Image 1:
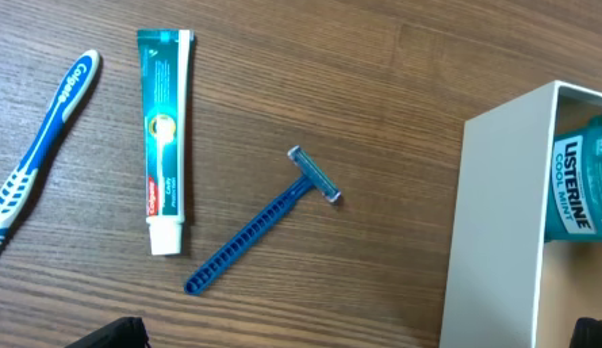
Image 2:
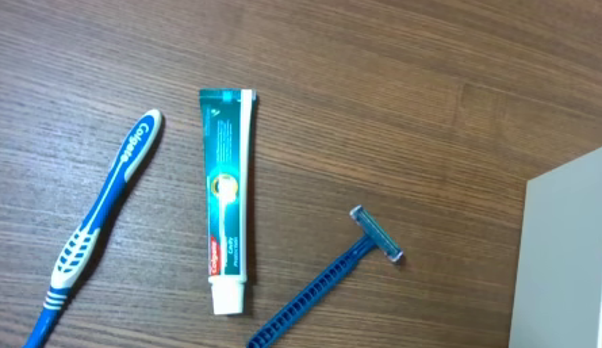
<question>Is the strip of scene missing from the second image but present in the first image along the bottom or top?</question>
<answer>bottom</answer>
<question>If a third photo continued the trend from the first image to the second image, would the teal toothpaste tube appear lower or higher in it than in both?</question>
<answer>lower</answer>
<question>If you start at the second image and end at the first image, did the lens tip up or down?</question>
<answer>down</answer>
